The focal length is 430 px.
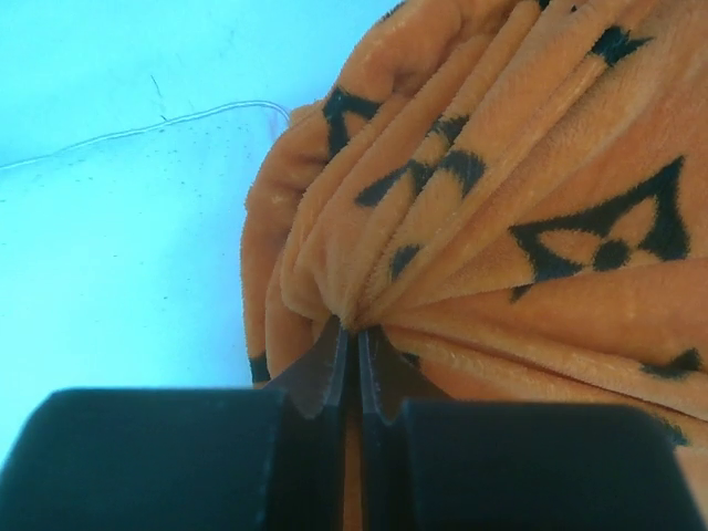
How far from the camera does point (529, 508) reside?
0.096ft

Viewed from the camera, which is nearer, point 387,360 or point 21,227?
point 387,360

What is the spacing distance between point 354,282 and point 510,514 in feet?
0.331

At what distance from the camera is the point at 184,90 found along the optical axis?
1.473 feet

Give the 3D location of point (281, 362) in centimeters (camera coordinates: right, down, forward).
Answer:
(-2.7, 3.3, 15.6)

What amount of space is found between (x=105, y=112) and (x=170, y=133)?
81 millimetres

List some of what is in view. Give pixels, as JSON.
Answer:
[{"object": "pillowcase", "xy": [498, 199]}]

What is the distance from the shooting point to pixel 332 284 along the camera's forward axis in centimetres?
13.4

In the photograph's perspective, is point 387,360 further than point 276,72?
No

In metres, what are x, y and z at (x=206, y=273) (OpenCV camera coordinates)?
(-0.142, 0.002, 0.410)

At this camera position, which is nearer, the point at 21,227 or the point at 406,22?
the point at 406,22

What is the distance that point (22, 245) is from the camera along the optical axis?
1.462ft

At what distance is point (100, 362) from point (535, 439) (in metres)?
0.466

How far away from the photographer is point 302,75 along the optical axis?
43.3 cm

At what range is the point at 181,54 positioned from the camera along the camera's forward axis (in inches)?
17.91

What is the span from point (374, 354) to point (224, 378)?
12.78 inches

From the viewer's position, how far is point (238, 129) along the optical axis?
0.435 m

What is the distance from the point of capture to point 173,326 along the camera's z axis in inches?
16.03
